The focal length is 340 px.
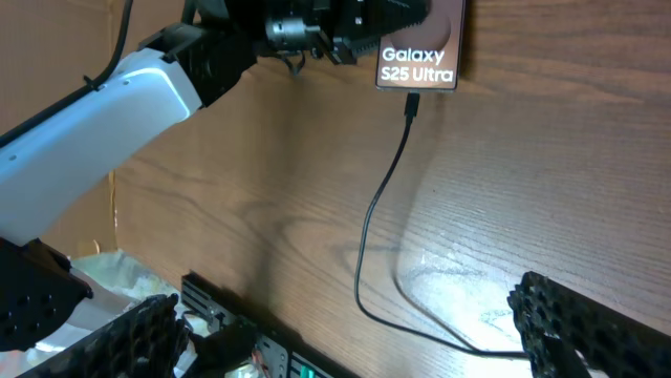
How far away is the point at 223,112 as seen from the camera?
56.8 centimetres

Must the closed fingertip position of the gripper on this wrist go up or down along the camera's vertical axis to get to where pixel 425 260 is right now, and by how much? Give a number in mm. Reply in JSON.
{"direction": "down", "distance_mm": 48}

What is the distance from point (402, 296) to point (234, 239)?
0.314m

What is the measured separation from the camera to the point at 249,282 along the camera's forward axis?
0.578 metres

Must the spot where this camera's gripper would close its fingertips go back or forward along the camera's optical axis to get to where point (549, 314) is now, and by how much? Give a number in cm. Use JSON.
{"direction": "back", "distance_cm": 1.8}

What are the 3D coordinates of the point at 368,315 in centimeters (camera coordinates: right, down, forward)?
(4.7, 16.5, 44.0)

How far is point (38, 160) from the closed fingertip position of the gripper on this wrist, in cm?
25.3

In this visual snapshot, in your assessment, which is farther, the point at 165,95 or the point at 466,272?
the point at 466,272

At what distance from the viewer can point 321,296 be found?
1.590 feet

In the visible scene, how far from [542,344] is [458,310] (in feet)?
1.031

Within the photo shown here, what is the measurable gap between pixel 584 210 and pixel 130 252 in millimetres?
927

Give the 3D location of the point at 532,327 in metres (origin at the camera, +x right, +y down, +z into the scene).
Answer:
(0.050, 0.035, 0.085)

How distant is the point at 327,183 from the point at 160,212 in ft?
1.514

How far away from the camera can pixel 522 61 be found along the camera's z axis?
308 millimetres

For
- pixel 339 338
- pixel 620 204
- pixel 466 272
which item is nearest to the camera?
pixel 620 204

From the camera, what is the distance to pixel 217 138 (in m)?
0.585

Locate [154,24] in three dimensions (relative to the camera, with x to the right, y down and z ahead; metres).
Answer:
(-0.353, -0.323, 0.669)

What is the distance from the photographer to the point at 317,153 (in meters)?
0.460

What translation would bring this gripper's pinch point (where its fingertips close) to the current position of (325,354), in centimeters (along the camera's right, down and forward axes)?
(-1.0, 20.7, 39.7)

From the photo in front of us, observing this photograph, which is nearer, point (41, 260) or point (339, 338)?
point (41, 260)

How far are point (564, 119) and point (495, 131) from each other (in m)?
0.056

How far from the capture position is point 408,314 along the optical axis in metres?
0.405

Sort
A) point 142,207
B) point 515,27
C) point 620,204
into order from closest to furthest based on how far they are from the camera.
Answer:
point 620,204
point 515,27
point 142,207

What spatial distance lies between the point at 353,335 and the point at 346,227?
0.148m

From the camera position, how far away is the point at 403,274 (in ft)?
1.322

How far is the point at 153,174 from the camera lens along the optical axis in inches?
28.83

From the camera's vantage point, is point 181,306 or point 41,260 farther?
point 181,306
